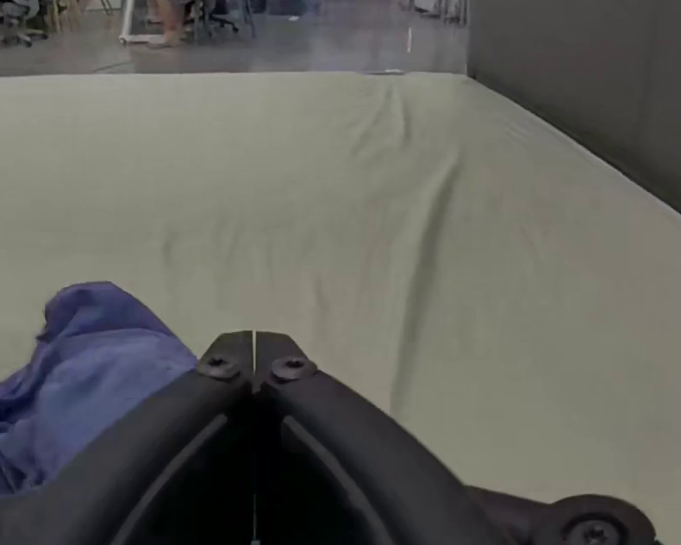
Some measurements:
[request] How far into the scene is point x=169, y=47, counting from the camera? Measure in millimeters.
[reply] About 3798 mm.
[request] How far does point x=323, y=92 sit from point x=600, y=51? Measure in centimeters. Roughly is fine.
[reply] About 65 cm, straight-line.
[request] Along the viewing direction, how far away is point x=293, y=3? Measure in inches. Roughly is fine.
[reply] Looks like 215 in.
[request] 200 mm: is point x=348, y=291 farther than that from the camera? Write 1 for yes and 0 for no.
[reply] 1
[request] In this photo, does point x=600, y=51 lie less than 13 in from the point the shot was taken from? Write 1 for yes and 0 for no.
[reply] 0
